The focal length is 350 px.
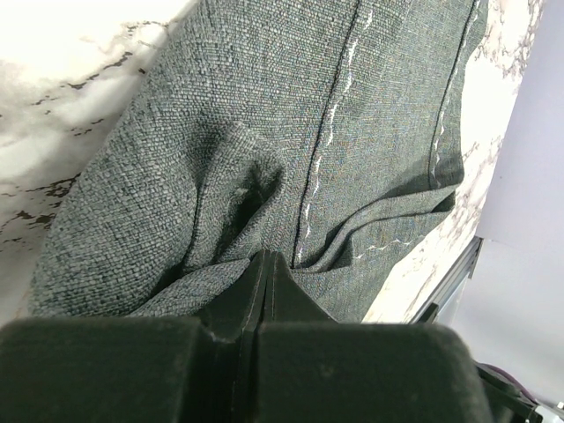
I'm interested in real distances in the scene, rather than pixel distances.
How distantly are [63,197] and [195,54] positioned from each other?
0.05m

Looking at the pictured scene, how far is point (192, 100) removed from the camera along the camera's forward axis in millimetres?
96

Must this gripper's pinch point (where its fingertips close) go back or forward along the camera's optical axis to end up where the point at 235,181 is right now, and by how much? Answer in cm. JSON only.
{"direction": "back", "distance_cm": 3.5}

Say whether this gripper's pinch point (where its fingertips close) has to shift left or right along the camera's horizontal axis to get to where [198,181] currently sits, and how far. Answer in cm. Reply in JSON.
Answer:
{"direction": "left", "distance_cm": 2.0}

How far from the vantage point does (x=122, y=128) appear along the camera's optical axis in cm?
8.5

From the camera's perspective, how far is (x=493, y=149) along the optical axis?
1.601ft

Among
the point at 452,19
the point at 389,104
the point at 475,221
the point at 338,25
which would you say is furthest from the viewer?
the point at 475,221

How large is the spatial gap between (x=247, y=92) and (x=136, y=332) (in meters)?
0.10

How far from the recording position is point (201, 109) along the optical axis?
99 millimetres

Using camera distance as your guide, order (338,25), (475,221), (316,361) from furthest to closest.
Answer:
(475,221) > (338,25) > (316,361)

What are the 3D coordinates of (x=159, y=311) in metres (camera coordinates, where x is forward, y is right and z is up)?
(0.092, -0.033, -0.026)

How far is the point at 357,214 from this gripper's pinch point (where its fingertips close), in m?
0.07

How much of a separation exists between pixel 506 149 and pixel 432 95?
0.41m

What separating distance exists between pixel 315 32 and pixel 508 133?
534mm

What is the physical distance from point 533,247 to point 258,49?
2.114 feet

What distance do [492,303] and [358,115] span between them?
2.162 ft

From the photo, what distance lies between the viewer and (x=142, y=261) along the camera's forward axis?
0.302ft

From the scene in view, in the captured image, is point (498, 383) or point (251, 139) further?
point (498, 383)

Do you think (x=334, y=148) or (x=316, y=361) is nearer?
(x=316, y=361)

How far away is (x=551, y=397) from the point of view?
0.66 meters

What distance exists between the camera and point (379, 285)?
272 mm

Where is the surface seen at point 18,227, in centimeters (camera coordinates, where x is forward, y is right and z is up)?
(8.0, -6.3, -0.3)

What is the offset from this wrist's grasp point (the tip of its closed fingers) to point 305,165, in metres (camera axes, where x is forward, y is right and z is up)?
(0.003, 0.016, 0.041)

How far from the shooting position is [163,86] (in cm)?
9.0

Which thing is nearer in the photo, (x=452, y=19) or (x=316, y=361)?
(x=316, y=361)

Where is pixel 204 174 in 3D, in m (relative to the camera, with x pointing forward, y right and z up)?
(0.107, -0.025, 0.013)

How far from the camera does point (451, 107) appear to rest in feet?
0.84
